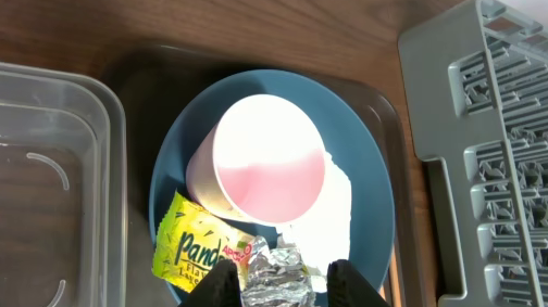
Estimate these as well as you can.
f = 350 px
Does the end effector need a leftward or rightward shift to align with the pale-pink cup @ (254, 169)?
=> Left, no doubt.
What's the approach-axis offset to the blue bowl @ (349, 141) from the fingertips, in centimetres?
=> Still 21.3 cm.
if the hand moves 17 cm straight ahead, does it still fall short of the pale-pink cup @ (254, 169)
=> no
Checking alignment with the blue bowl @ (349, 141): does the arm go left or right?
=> Right, no doubt.
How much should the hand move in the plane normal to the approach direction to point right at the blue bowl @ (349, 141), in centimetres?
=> You'd move 5.7 cm right and 5.5 cm down.
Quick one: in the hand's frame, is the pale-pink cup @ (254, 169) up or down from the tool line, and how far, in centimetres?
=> It's 2.3 cm down in the gripper's frame.
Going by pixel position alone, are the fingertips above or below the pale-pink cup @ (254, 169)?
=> In the photo, the fingertips are below the pale-pink cup @ (254, 169).
